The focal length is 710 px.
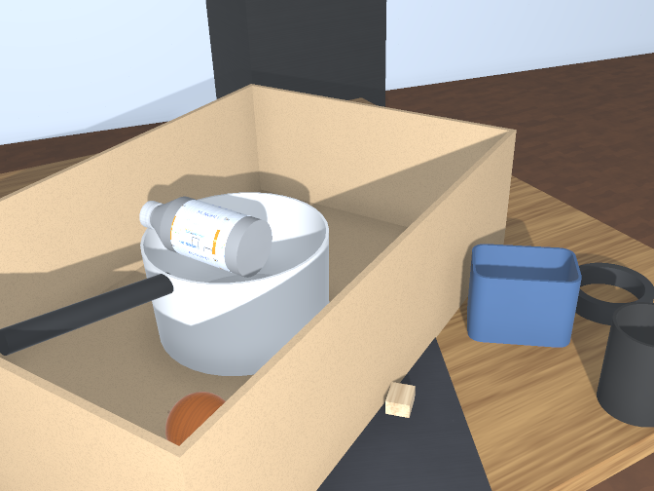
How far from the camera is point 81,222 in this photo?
0.82 meters

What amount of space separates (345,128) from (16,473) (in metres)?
0.60

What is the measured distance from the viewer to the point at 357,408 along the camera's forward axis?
64.0 cm

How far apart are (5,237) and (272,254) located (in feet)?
0.99

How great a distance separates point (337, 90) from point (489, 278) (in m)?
2.06

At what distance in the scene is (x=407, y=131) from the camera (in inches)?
36.63

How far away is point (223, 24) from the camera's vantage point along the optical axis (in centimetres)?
261.3

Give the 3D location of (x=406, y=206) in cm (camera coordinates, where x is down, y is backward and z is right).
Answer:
(-5.5, -98.5, 11.0)

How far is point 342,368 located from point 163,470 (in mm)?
192

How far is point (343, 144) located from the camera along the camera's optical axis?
99.6cm

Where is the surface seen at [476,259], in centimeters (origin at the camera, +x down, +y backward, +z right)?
(1.6, -80.0, 16.9)

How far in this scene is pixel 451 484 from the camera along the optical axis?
60.6cm

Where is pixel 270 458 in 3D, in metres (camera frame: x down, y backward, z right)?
(0.155, -0.518, -0.041)

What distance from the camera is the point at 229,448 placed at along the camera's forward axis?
466mm

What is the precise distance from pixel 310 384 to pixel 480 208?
35.5 cm

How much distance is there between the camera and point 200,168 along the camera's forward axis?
3.224 feet

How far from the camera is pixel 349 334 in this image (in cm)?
58.6
